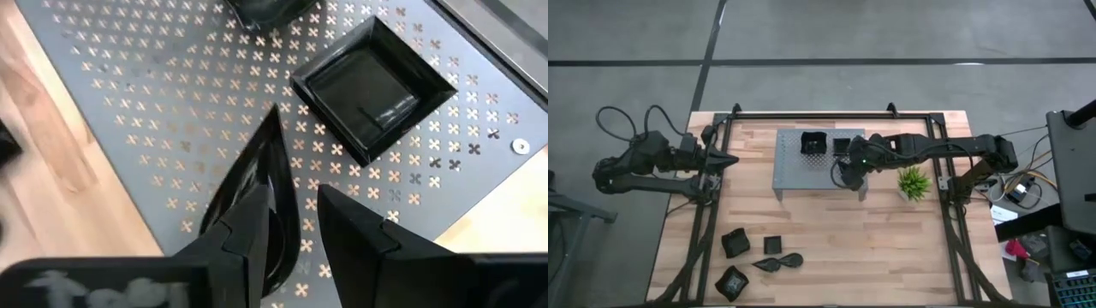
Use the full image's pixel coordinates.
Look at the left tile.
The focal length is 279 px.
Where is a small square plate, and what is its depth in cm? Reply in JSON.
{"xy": [375, 85], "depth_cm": 15.2}
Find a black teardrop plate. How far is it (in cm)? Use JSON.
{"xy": [256, 175], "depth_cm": 14.9}
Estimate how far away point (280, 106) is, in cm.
17.2
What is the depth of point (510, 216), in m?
0.29
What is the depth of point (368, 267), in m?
0.06
